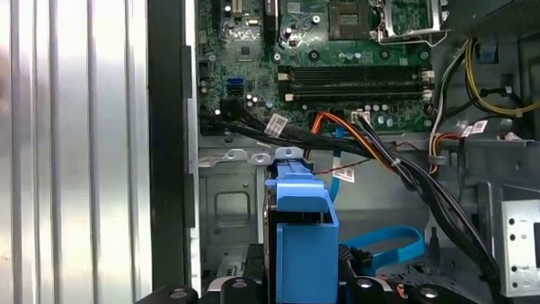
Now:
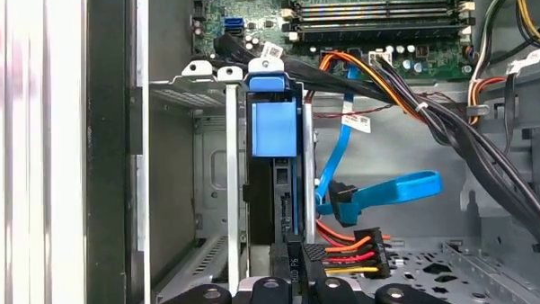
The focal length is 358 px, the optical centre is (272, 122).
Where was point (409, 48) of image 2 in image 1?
[383, 107]
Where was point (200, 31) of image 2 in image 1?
[206, 90]
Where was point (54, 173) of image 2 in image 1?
[64, 215]
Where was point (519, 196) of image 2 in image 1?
[469, 238]
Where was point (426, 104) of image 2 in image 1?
[399, 160]
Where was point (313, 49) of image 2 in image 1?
[304, 107]
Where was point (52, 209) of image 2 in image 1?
[63, 249]
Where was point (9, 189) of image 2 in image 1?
[19, 231]
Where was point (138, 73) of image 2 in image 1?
[190, 162]
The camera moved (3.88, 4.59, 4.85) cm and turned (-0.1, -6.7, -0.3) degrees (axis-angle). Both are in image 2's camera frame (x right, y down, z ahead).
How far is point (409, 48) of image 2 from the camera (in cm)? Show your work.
Match in image 1: (383, 107)
Lens distortion: small
With the camera's turn undone = (383, 107) rotated by (0.1, 6.7, 0.3) degrees = (431, 106)
Parallax in y = 106 - 48 = 58 px
Pixels from centre = 106 - 122 = -16 px
Depth = (focal length × move down - pixels from centre × move ahead) / parallax = (358 × 4.59 - (-16) × 4.85) / 58 = (1643.22 - (-77.6)) / 58 = 1720.82 / 58 = 29.7 cm
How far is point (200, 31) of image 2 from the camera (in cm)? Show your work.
Match in image 1: (206, 90)
Lens distortion: small
With the camera's turn undone = (206, 90) rotated by (0.1, 6.7, 0.3) degrees = (249, 90)
Parallax in y = 90 - 31 = 59 px
Pixels from centre = 90 - 122 = -32 px
Depth = (focal length × move down - pixels from centre × move ahead) / parallax = (358 × 4.59 - (-32) × 4.85) / 59 = (1643.22 - (-155.2)) / 59 = 1798.42 / 59 = 30.5 cm
